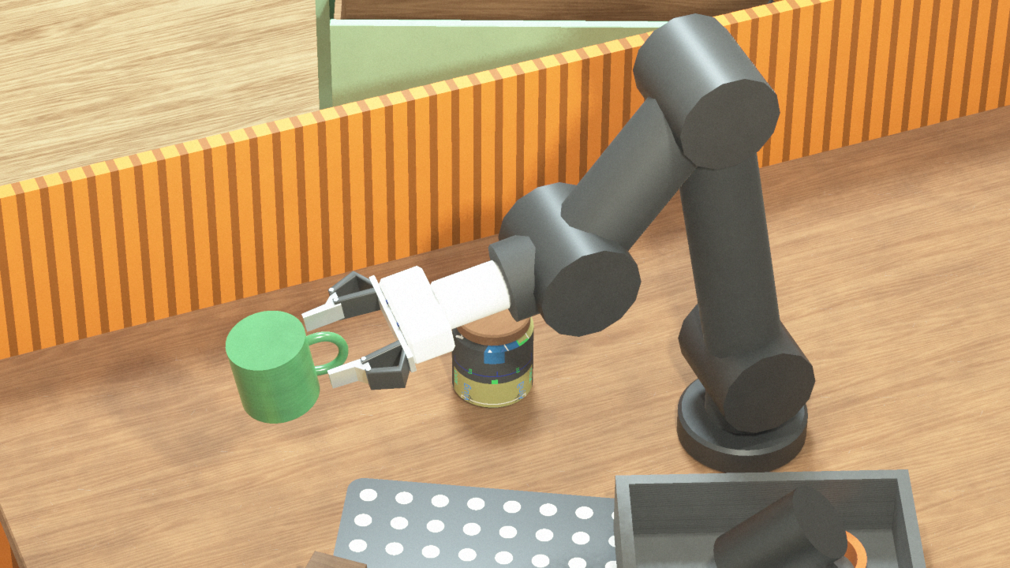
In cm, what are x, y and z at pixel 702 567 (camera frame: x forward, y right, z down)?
(349.2, 20.2, 28.9)

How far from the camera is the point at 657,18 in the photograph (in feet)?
14.145

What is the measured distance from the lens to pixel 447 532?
11.592 ft

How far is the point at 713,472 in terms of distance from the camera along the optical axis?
3.604m

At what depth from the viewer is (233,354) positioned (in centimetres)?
330.2

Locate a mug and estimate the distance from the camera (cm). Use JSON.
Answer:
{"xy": [278, 365], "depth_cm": 328.3}

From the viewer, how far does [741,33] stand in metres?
3.858

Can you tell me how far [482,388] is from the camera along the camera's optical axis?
3.656 m

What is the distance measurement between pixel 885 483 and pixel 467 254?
623mm

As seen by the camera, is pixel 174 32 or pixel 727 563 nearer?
pixel 727 563

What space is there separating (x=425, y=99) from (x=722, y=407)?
1.629 feet

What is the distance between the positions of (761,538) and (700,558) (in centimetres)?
16.9

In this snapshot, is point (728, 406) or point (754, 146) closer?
point (754, 146)

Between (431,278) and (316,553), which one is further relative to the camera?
(431,278)

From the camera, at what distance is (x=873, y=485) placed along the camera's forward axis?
3.496 m

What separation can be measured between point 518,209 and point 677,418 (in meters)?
0.377

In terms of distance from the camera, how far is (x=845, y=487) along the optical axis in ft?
11.471

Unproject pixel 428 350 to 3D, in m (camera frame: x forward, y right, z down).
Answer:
(3.326, -0.074, 0.065)
